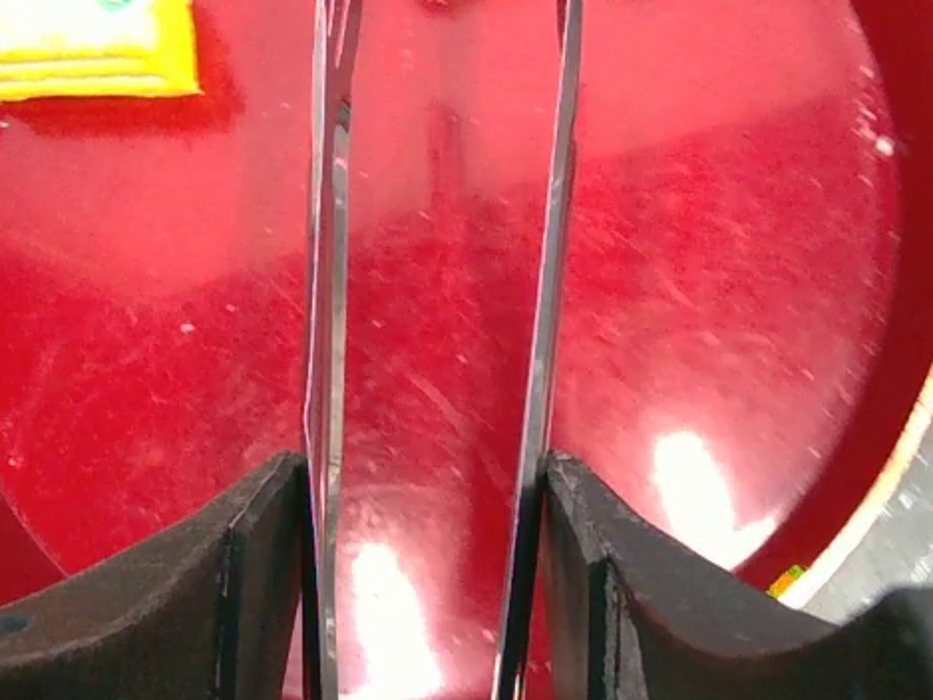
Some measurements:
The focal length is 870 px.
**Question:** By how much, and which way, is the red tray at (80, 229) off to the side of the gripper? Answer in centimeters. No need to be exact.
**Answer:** 11 cm left.

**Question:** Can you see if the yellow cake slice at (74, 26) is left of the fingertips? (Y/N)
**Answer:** Y.

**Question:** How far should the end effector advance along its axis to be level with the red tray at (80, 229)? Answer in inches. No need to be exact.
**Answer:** 5 in.

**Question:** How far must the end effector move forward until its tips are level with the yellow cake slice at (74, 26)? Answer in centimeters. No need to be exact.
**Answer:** 14 cm.

